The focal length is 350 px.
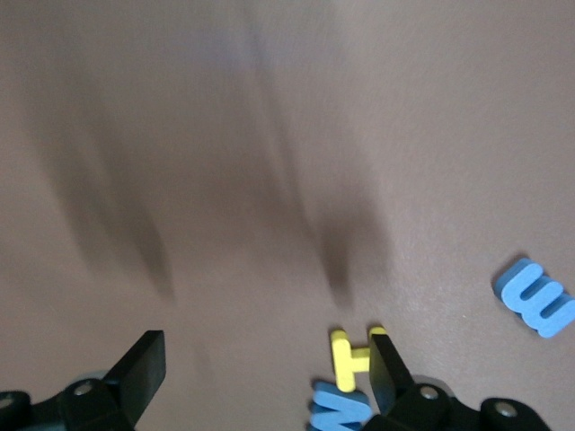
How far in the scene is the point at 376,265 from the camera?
0.574 feet

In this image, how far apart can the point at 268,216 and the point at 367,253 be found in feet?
0.17

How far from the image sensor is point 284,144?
16.5 cm

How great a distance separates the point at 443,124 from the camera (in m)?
0.16

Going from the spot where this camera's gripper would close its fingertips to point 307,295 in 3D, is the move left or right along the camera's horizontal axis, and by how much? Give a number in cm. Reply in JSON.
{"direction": "right", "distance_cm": 1.9}

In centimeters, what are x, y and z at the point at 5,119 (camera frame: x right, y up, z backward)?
(-14.3, 5.0, -17.3)

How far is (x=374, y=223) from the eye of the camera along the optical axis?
0.17m

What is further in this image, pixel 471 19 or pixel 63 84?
pixel 63 84

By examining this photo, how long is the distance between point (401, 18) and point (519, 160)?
0.08 m

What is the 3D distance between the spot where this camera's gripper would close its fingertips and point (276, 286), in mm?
32

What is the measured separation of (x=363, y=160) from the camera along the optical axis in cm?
16.4

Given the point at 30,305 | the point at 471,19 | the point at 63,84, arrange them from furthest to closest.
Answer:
the point at 30,305 → the point at 63,84 → the point at 471,19

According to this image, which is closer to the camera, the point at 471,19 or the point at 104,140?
the point at 471,19

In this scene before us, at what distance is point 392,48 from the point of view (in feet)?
0.50

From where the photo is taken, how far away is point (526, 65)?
14.9 centimetres

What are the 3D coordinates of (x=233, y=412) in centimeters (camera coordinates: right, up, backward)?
(-3.3, -11.2, -20.1)

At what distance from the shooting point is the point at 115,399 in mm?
115

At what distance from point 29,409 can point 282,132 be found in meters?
0.14

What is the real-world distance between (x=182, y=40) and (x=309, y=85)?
0.201 feet

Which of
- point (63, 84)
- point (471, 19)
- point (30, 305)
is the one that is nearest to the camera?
point (471, 19)

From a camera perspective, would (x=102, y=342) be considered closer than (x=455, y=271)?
No

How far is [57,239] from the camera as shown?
0.610 ft

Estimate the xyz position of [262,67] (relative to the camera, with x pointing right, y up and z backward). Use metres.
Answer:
(-0.013, 0.069, -0.158)

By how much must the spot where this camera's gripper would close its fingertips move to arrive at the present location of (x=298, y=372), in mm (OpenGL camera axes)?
(15, -22, -28)

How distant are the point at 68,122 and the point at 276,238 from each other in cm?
11.8

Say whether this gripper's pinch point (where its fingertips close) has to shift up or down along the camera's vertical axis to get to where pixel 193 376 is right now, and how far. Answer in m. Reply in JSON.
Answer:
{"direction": "down", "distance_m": 0.028}

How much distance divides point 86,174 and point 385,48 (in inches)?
6.18
